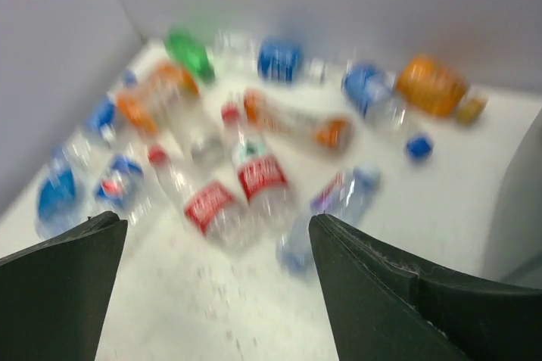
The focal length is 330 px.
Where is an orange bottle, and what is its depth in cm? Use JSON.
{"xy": [434, 88], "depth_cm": 45.9}
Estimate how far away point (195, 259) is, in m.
0.48
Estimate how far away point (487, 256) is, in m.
0.37
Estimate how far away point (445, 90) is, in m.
0.45
